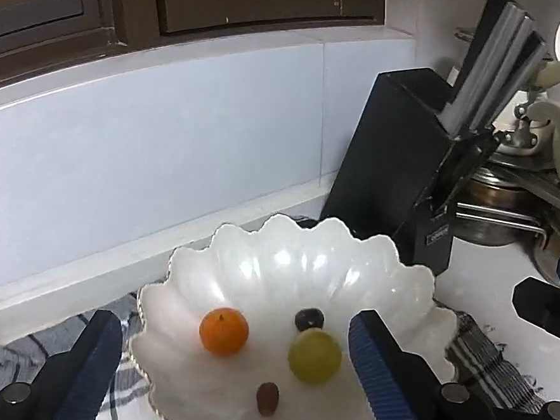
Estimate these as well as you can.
Q: If objects were handed over in order from the top of the image to the bottom, which of the small orange at pixel (223, 330) or the reddish-brown fruit at pixel (267, 398) would be handed over last? Return JSON.
A: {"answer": "the reddish-brown fruit"}
Q: If objects were handed over in order from the top of the image to the bottom, which of the reddish-brown fruit at pixel (267, 398) or the small orange at pixel (223, 330) would be handed over first? Return JSON.
A: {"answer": "the small orange"}
Q: If I tell a helper to swap the dark blueberry with the small orange at pixel (223, 330), in which direction would they carry the small orange at pixel (223, 330) across the image, right or left? Return JSON.
A: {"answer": "right"}
